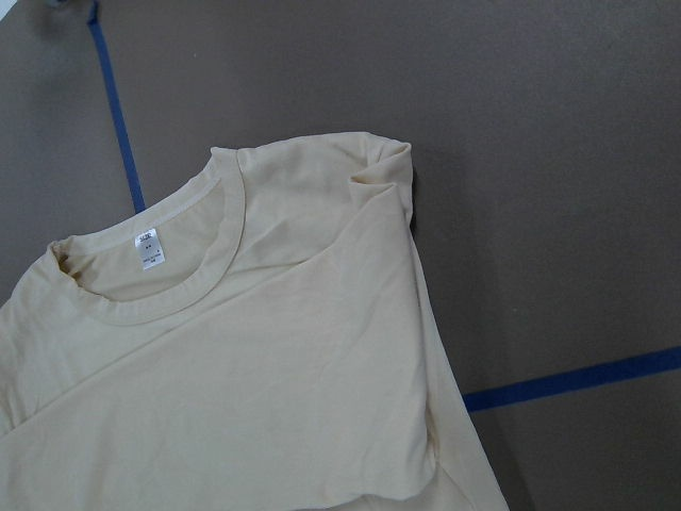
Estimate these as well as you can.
how far apart the spot at (239, 109) and the spot at (474, 108)
Use cm. Roughly is fine.
Looks like 15 cm.
how far apart the spot at (431, 401) and the spot at (166, 225)
Use cm. Roughly is fine.
Looks like 22 cm.
how far apart the spot at (304, 68) and the spot at (22, 110)
Use cm. Roughly is fine.
Looks like 27 cm.
Check: the spot at (166, 225) nearer than 80 cm to camera? Answer yes or no.
yes
how much further back is the spot at (304, 68) compared to the spot at (616, 81)
Use cm. Roughly is fine.
The spot at (304, 68) is 7 cm farther back.
Which would the camera see as farther away: the spot at (431, 401) or the spot at (22, 110)?
I think the spot at (22, 110).
Is the spot at (474, 108) nearer to the camera than the spot at (239, 109), or the other way round?
The spot at (474, 108) is closer.
